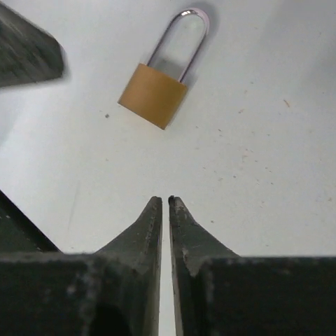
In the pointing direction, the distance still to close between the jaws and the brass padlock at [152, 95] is 15.0 centimetres.
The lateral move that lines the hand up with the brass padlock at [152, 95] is 1.3 centimetres left.
